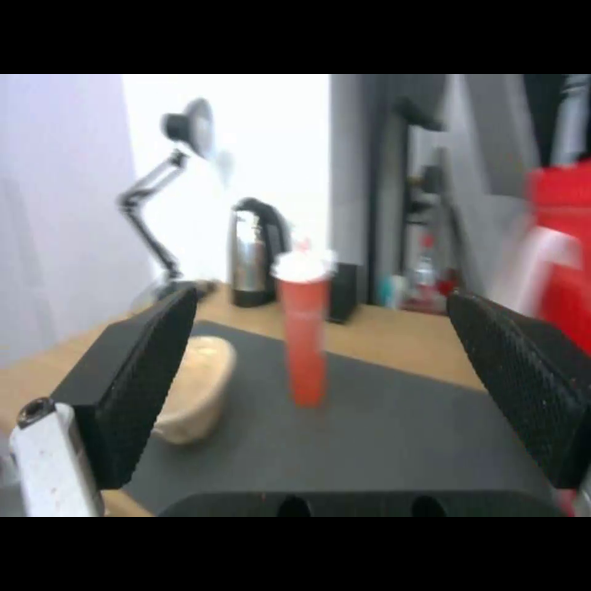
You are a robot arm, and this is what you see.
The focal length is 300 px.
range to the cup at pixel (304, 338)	0.477 metres
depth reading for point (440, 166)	2.266 metres
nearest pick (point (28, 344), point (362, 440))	point (362, 440)
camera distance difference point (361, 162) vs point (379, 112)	0.166 metres
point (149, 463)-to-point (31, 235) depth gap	0.590 metres
